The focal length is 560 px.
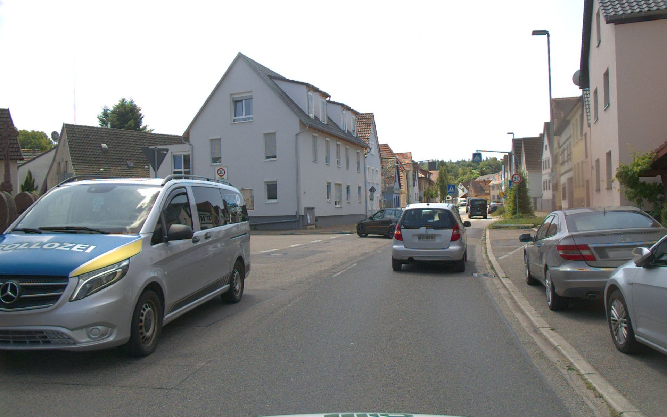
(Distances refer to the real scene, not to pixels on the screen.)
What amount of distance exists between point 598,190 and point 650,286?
68.6ft

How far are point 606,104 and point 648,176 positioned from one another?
486 cm

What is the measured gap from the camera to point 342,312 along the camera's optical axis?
8.25 meters

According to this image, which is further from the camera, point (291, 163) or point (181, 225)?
point (291, 163)

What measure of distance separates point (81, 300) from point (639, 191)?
1665 cm

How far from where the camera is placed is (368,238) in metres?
27.2

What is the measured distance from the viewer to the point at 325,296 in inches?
382

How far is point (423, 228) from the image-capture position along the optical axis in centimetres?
1308

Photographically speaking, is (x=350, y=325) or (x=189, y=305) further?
(x=350, y=325)

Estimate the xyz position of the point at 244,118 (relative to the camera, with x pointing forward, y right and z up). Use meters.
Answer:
(38.02, -6.40, 5.62)

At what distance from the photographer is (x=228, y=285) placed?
27.3 ft

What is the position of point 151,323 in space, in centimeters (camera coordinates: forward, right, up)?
(591, -198, -119)

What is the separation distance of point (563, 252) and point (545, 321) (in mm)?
978

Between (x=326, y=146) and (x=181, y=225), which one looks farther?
(x=326, y=146)

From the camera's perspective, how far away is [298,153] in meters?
35.9

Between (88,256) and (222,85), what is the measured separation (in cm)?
3408

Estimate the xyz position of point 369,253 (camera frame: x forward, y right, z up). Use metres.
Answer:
(18.64, 1.01, -1.52)

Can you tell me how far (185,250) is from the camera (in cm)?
678

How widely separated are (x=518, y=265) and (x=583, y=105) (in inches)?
888

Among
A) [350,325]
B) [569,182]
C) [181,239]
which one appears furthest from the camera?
[569,182]

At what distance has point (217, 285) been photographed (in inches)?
310

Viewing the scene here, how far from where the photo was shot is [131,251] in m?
6.02

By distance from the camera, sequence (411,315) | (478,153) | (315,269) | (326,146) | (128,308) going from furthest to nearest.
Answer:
(478,153) > (326,146) > (315,269) > (411,315) > (128,308)
